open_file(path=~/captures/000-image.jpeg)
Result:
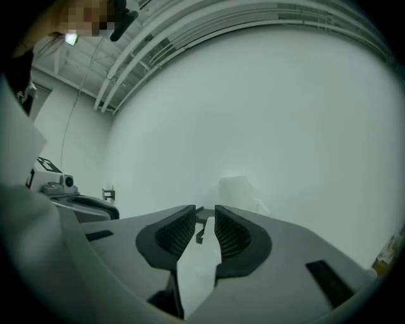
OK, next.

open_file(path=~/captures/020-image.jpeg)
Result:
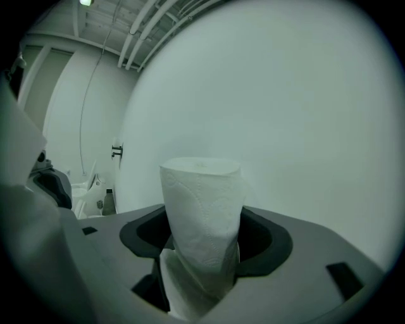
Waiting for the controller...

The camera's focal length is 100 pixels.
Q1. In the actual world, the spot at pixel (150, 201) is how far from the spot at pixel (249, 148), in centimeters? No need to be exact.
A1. 33cm

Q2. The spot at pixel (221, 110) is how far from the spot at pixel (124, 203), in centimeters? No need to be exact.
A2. 87cm

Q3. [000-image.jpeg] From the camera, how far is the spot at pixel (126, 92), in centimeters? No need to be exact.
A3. 141cm

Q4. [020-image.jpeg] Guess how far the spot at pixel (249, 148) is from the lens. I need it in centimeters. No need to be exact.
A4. 13cm

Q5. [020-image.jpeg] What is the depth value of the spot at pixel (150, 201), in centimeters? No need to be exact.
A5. 28cm

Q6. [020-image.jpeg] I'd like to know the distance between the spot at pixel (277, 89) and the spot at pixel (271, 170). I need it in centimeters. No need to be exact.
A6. 12cm

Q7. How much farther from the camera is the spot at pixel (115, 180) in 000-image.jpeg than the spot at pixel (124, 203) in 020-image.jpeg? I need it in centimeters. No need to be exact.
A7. 18cm

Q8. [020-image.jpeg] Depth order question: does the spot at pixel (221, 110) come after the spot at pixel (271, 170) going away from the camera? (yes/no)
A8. Yes

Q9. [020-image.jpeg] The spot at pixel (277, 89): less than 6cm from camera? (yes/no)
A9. No

